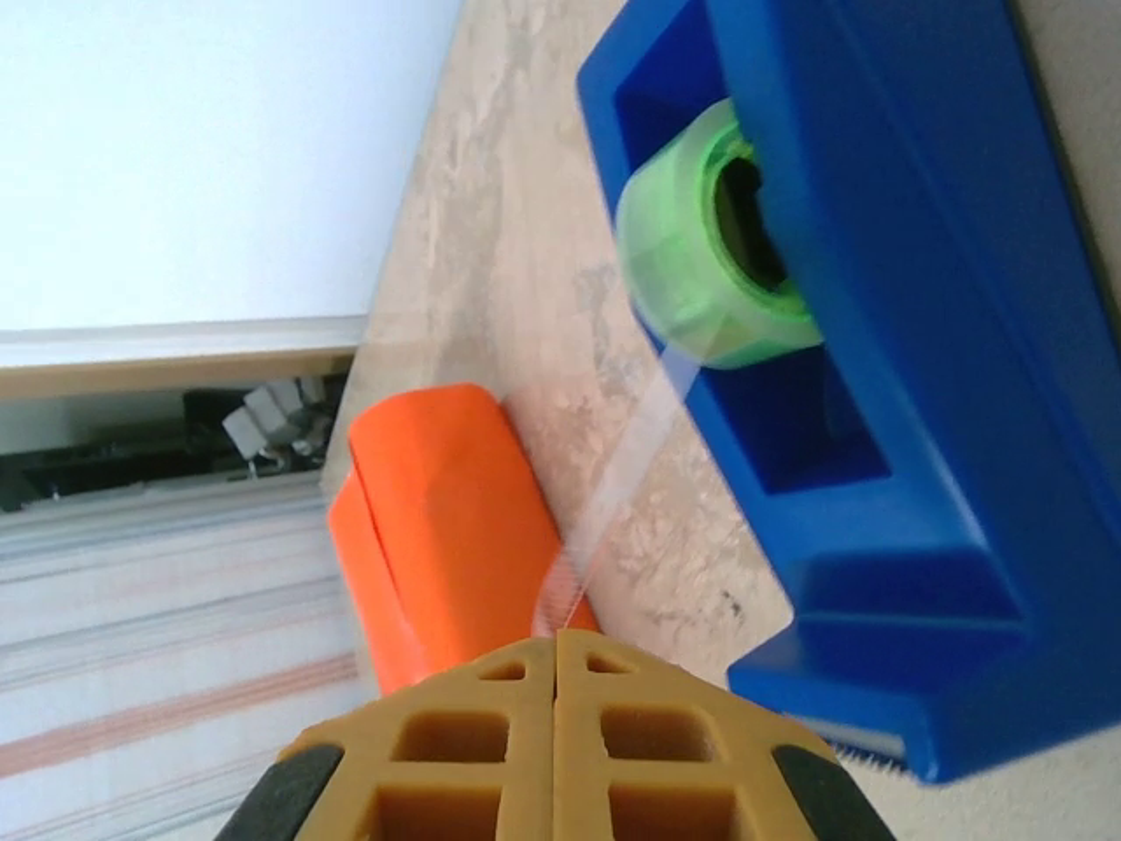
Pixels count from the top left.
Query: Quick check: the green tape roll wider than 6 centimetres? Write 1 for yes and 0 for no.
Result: 0
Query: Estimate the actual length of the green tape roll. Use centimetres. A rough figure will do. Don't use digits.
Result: Four centimetres
